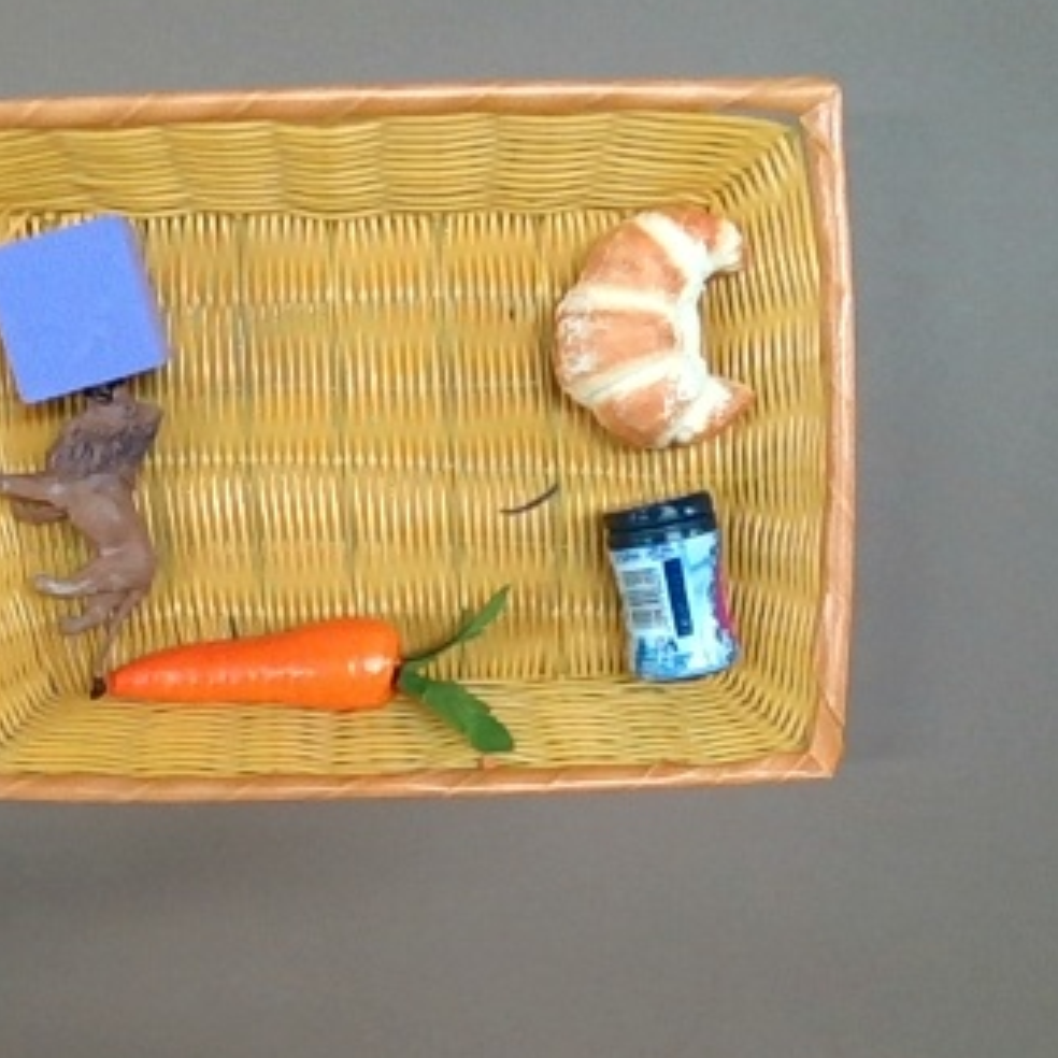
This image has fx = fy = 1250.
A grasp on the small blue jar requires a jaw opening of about 4.1 cm.
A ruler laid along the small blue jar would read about 7.8 cm.
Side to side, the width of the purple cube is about 6.2 cm.
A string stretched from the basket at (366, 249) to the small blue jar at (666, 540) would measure 18.4 cm.
